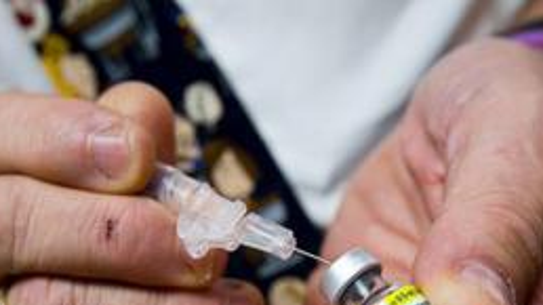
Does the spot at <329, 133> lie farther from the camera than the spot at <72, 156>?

Yes

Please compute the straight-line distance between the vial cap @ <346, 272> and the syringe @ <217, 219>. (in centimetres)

3.1

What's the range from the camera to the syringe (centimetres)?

25.1

